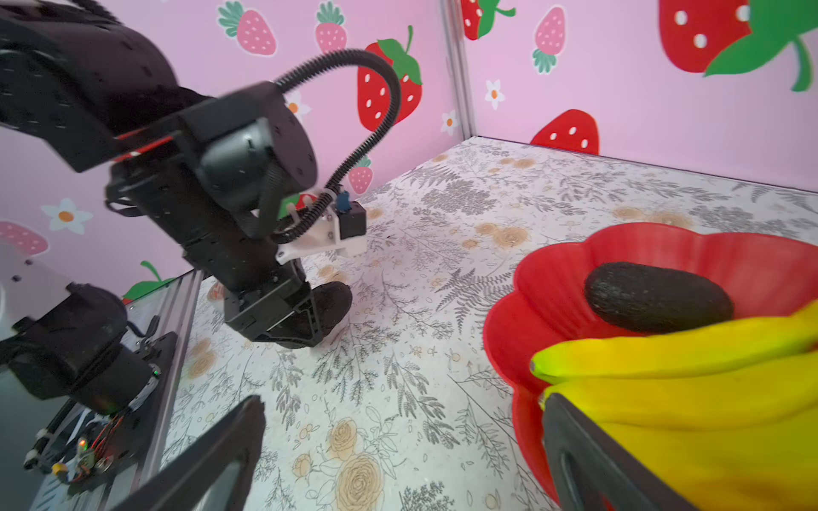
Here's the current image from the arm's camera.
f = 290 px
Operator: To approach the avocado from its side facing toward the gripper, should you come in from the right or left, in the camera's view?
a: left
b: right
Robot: a
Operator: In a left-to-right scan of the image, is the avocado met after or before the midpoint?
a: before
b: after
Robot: b
